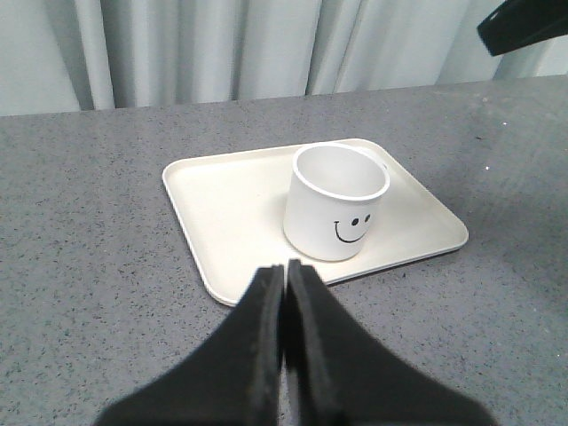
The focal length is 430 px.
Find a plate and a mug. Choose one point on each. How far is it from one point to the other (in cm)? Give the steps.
Plate: at (227, 197), depth ≈ 48.6 cm
Mug: at (338, 184), depth ≈ 46.0 cm
Difference in the image plane ≈ 12.2 cm
Depth difference = 48.6 - 46.0 = 2.6 cm
Distance = √(difference in the image plane² + depth difference²) = √(12.2² + 2.6²) = 12.5 cm
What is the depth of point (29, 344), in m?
0.321
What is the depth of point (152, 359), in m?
0.327
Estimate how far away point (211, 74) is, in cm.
64.8
